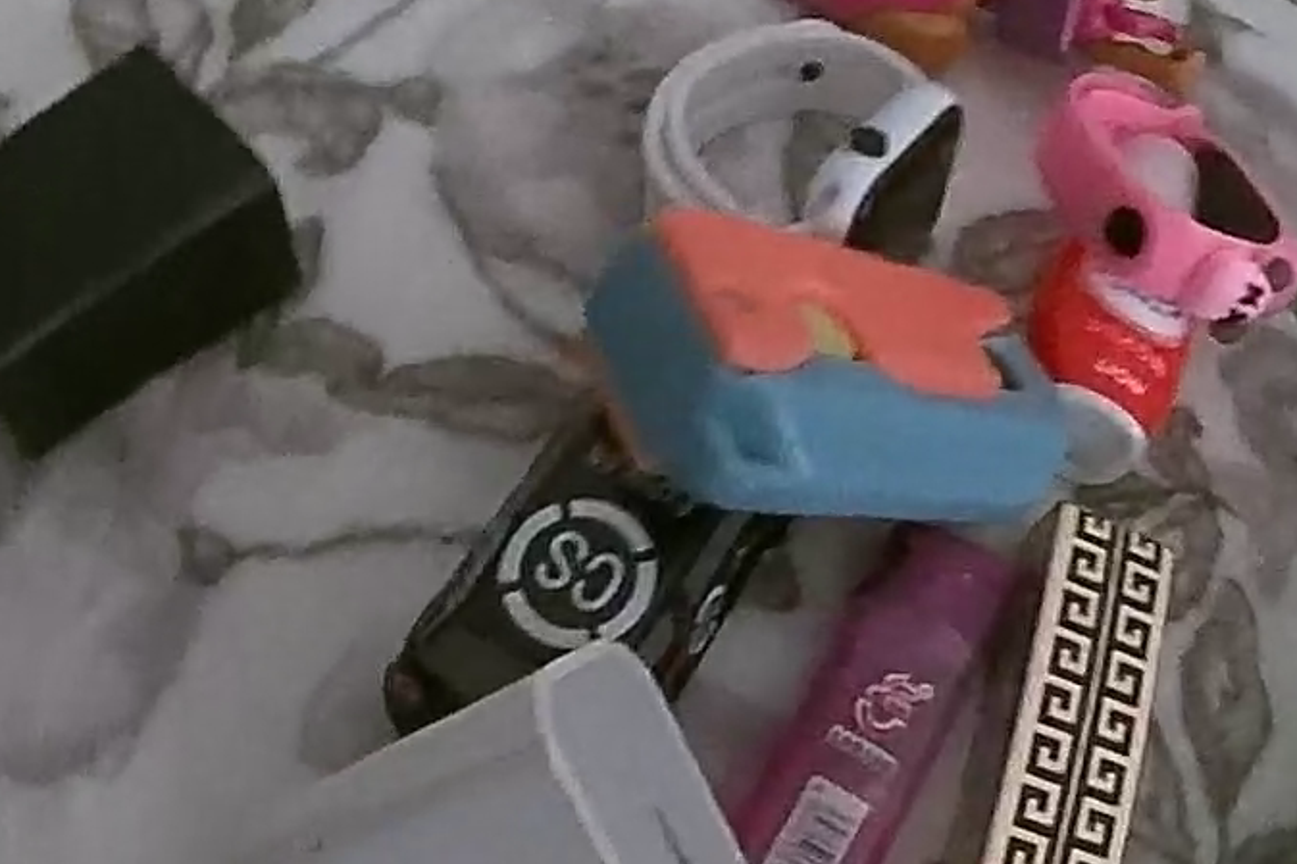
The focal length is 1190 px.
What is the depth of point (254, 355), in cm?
17.6
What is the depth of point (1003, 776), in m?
0.15
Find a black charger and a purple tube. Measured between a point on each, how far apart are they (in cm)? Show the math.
Black charger: at (97, 247), depth: about 15.0 cm
Purple tube: at (866, 747), depth: about 14.9 cm
Difference across the image: about 12.4 cm
Depth difference = 15.0 - 14.9 = 0.1 cm
Distance = sqrt(difference across the image^2 + depth difference^2) = sqrt(12.4^2 + 0.1^2) = 12.4 cm
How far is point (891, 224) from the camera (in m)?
0.17
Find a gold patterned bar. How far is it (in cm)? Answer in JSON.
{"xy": [1078, 786], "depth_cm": 14.5}
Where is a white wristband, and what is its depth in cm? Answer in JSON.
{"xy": [770, 112], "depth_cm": 20.5}
